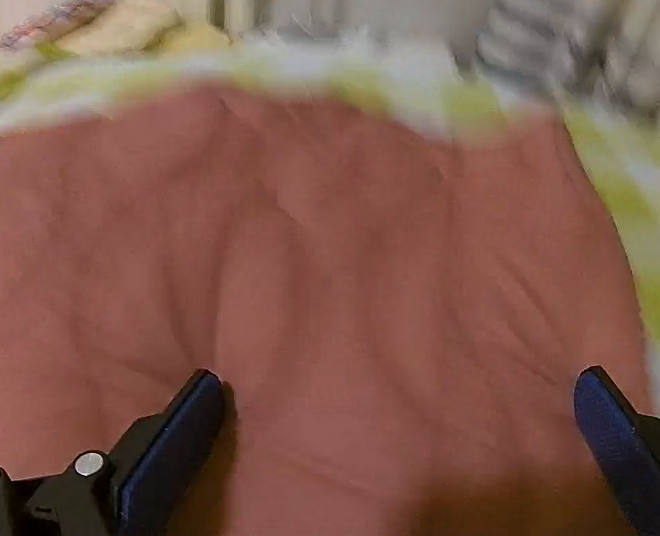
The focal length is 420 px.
Measured from the camera, the spot at (381, 38) is 90 centimetres away.
The distance from the camera to the spot at (400, 54) is 88 centimetres.
Measured in 3D, the distance from the spot at (652, 262) to the spot at (485, 84) is 28 centimetres.
The spot at (92, 54) has a depth from the camera of 75 centimetres.
Measured from the camera, the spot at (523, 64) is 71 centimetres away.
